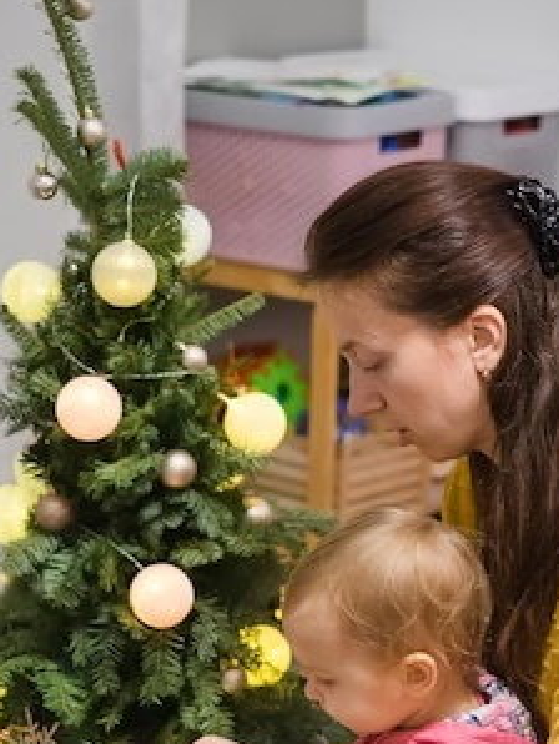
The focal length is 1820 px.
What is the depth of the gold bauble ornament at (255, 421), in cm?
159.6
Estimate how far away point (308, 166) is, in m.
2.45
